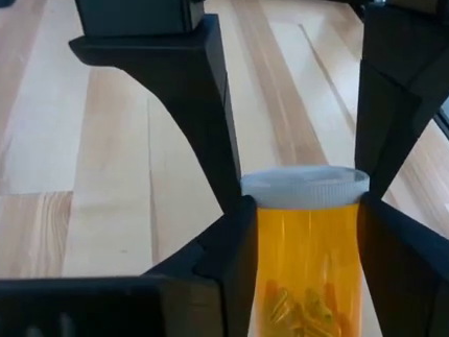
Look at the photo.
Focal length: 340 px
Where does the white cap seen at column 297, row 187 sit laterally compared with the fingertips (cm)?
Left by 0.3 cm.
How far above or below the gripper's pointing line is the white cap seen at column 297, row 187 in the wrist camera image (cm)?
Up by 1.1 cm.
